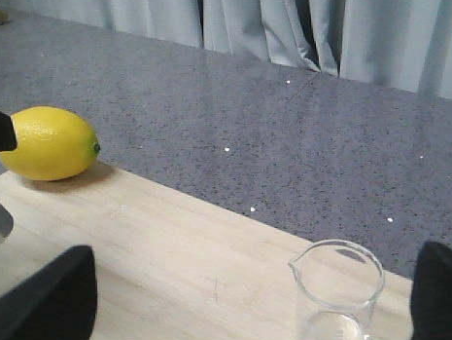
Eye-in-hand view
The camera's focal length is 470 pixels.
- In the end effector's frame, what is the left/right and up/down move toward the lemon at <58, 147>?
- The gripper should go 16.5 centimeters left and 6.8 centimeters down.
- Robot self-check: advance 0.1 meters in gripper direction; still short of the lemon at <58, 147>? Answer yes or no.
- yes
